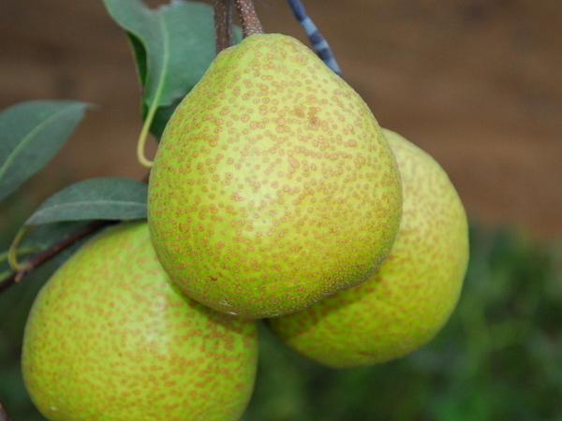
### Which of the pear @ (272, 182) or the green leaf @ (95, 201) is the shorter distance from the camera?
the pear

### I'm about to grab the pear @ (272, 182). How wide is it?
approximately 6.9cm

